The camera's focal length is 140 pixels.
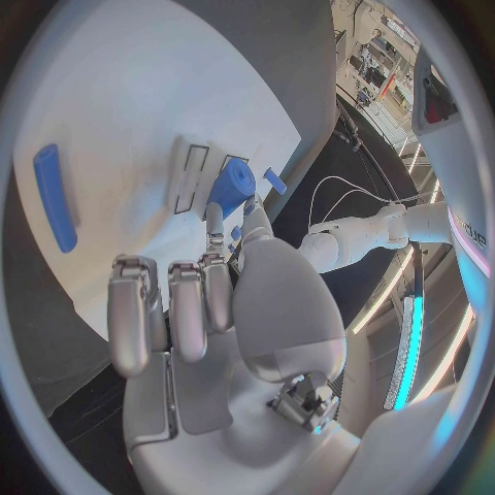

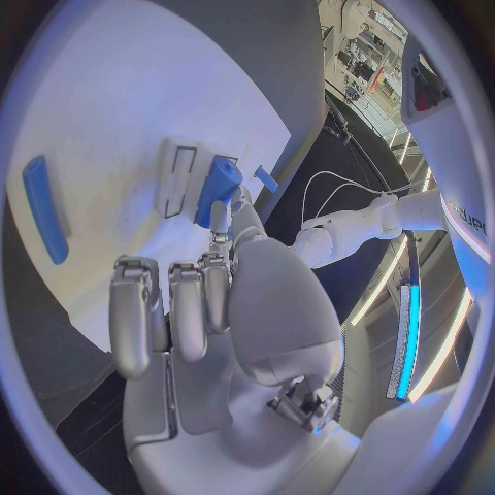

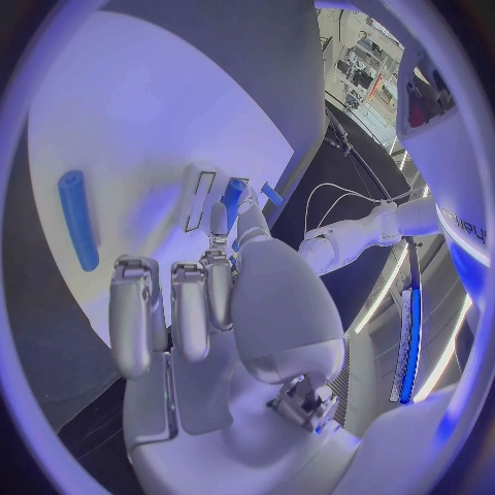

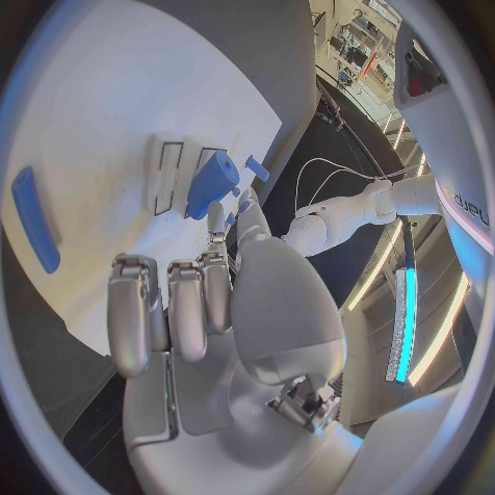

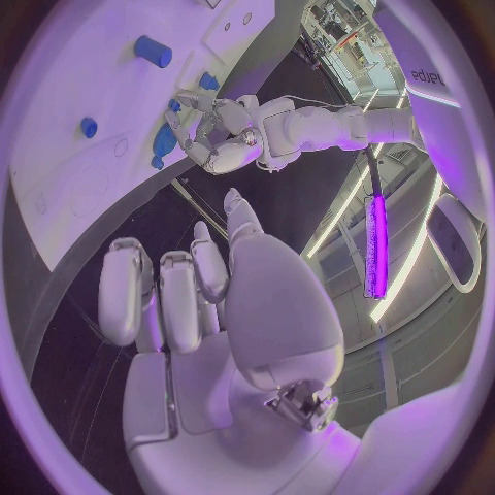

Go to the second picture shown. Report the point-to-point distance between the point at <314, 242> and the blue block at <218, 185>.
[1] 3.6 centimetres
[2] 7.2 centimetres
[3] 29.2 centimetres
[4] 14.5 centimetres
3
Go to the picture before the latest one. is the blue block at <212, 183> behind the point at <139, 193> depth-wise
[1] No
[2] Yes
2
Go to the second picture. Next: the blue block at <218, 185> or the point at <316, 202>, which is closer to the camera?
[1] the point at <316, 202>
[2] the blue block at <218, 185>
2
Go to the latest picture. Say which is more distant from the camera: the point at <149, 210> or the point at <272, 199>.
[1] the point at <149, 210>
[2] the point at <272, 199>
2
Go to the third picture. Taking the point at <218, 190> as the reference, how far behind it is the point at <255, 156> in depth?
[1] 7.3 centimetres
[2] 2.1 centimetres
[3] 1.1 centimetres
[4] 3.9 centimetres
4
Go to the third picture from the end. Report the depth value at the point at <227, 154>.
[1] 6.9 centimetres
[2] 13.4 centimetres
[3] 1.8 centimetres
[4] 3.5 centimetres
2
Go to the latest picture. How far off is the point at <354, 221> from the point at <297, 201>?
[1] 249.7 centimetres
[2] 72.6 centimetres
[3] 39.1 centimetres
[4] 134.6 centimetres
1
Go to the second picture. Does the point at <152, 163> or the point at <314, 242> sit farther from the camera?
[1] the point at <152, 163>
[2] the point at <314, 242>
2
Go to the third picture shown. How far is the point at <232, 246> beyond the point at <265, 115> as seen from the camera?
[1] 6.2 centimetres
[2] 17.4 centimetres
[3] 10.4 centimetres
2
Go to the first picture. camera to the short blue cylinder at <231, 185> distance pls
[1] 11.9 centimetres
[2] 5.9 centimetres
1
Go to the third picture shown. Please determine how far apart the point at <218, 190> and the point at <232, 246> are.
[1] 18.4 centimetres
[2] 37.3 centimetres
1
